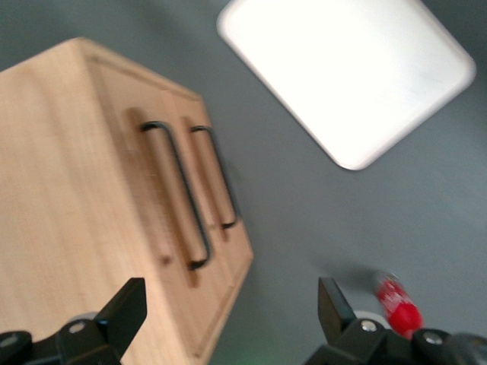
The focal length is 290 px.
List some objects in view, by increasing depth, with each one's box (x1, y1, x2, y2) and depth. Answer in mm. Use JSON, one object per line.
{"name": "wooden cabinet", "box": [0, 39, 253, 364], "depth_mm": 261}
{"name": "red bottle", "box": [376, 272, 423, 339], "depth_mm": 456}
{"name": "white rectangular tray", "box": [218, 0, 475, 170], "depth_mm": 529}

